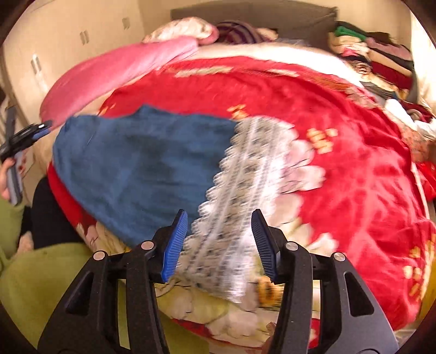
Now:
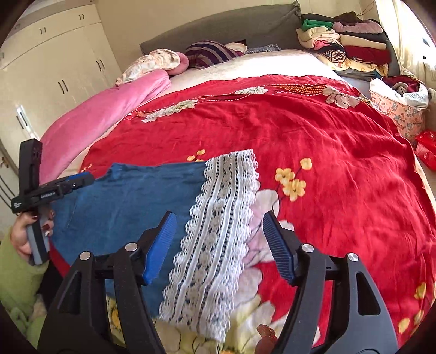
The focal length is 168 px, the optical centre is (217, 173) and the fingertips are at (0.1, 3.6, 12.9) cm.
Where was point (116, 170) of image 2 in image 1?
[144, 111]
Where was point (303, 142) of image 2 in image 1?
[328, 118]
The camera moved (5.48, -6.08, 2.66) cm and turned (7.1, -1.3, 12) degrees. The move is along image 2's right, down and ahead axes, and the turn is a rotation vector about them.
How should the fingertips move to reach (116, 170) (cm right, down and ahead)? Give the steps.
Same point in image 1: (144, 111)
Lens distortion: too large to triangulate
Depth by eye: about 29.6 cm
Right of the camera: about -20.5 cm
Down from the camera: about -0.5 cm
From the fingertips = (right, down, depth) - fingertips = (-20.5, -0.5, 29.6) - (0.1, 3.6, 12.9) = (-20.6, -4.1, 16.7) cm
Would the fingertips close on that exact spot? no
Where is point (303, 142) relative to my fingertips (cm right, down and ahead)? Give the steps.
Same point in image 1: (328, 118)
Lens distortion: too large to triangulate
Depth by eye: about 21.8 cm
Right of the camera: about 12.3 cm
Down from the camera: about -4.5 cm
From the fingertips = (right, down, depth) - fingertips = (12.3, -4.5, 21.8) - (0.1, 3.6, 12.9) = (12.2, -8.1, 8.9) cm
Would the fingertips close on that exact spot? no
